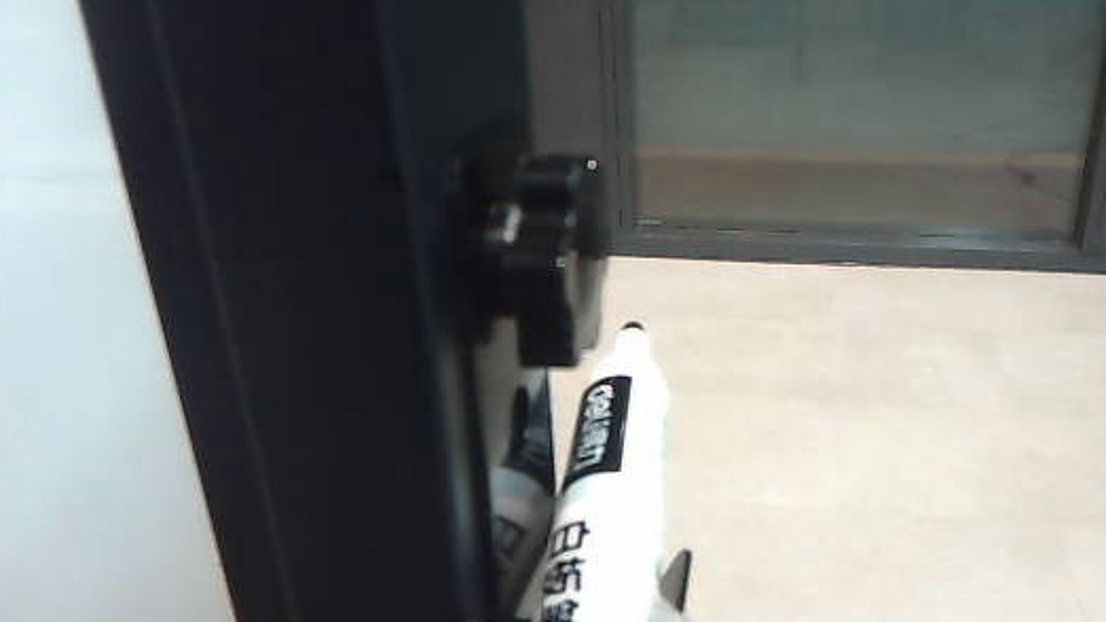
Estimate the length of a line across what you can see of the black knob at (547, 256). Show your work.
Real size ≈ 2.2 cm
Edge pixels: (547, 157), (547, 364)
Size in the image = 364 - 157 = 207 px
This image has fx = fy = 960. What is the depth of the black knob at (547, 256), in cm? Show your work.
Distance = focal length * real size / size in the image = 960 * 2.2 / 207 = 10.2 cm
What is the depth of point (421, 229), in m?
0.09
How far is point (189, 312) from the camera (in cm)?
9.7
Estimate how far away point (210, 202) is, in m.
0.09
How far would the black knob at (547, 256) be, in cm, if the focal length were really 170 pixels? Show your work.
Distance = focal length * real size / size in the image = 170 * 2.2 / 207 = 1.8 cm
